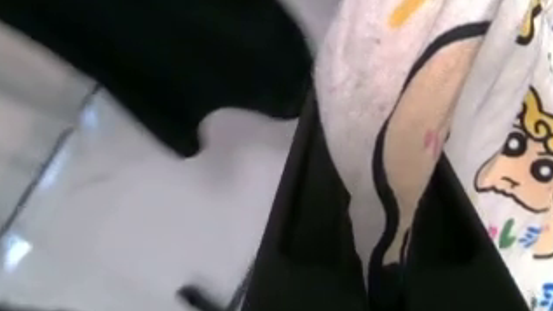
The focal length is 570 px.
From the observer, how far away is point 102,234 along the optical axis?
4.661ft

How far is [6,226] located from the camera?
1.55m

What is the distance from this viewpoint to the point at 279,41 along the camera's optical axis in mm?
746

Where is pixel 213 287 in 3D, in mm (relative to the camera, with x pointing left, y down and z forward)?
(132, 282, 1263)

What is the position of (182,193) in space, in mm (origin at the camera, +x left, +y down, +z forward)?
(219, 86, 1368)

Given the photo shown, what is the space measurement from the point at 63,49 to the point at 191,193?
0.71 m

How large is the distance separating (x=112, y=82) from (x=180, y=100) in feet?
0.40

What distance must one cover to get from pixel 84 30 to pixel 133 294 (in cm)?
81.4

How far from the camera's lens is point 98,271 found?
1.39 m

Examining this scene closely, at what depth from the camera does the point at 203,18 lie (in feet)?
2.18

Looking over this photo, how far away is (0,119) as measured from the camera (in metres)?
1.31

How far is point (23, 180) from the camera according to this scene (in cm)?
151.7

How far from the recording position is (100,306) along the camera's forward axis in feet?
4.48

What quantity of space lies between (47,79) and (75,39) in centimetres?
71.8

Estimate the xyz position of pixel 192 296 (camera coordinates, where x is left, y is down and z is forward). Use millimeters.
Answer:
(176, 300, 1261)

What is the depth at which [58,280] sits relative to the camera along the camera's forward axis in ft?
4.70

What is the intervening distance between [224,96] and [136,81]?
138 mm

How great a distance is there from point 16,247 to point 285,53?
3.504 feet
